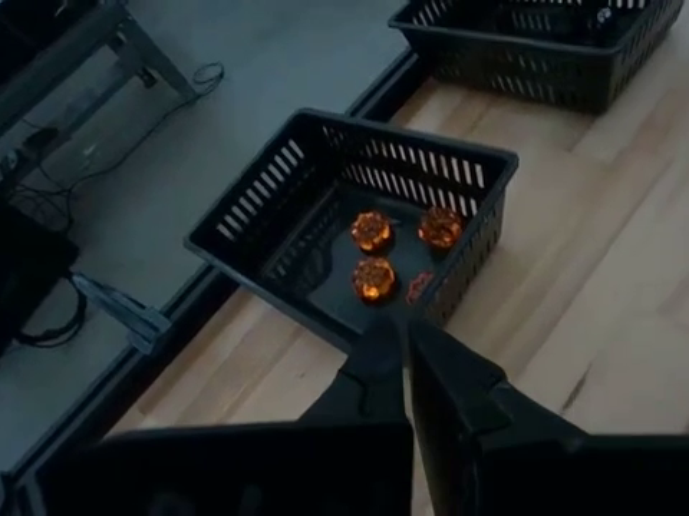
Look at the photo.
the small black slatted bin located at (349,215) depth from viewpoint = 29.6cm
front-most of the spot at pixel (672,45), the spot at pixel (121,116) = The spot at pixel (672,45)
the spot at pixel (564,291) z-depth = 20.9cm
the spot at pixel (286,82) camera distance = 212.7cm
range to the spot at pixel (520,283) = 22.2cm
